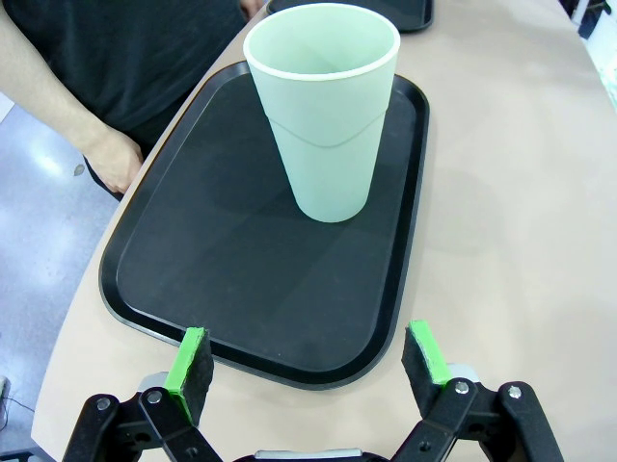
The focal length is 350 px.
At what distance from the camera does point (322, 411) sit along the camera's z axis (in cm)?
23.3

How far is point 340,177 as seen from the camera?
238 mm

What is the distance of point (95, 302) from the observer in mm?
285

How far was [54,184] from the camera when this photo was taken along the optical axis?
156.8 centimetres

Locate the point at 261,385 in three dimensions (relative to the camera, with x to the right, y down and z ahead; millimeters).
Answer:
(-35, 112, 245)

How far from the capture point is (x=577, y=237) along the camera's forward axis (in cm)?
27.3

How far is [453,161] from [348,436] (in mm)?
268

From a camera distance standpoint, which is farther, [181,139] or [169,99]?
[169,99]

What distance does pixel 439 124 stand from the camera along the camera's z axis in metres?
0.35

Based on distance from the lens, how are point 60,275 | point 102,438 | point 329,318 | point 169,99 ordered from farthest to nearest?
point 60,275, point 169,99, point 329,318, point 102,438

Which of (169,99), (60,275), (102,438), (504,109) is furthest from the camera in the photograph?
(60,275)

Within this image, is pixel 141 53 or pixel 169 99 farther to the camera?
pixel 169 99

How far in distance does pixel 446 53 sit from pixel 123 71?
443mm

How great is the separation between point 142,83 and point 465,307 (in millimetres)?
479

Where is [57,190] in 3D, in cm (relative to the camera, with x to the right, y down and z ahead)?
(-136.2, -25.4, 154.6)

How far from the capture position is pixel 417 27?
16.67 inches

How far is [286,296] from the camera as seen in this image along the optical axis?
27.3 cm

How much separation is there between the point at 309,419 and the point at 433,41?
1.596ft

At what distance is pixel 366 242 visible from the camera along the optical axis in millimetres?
289

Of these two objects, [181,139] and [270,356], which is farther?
[181,139]

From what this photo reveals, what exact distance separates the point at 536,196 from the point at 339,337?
24.0cm

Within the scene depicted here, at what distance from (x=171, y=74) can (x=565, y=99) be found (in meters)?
0.56

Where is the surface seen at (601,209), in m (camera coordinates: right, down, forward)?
(0.320, -0.030, 0.284)
